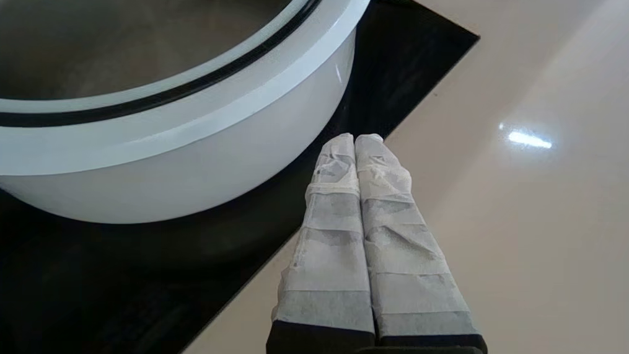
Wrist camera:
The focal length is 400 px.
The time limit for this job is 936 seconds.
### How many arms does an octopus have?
Eight arms

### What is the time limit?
936 seconds

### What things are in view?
Tape-wrapped gripper fingers, a round white-rimmed object, a black panel, a glossy beige surface

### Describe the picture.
Two gripper fingers wrapped in whitish tape point toward a round white-rimmed object on a black panel, beside a shiny beige surface.

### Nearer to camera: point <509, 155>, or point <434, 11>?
point <509, 155>

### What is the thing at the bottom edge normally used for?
It is used to grasp and hold objects.

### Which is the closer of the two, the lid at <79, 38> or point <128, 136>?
point <128, 136>

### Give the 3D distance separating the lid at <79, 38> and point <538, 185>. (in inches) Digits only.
15.9

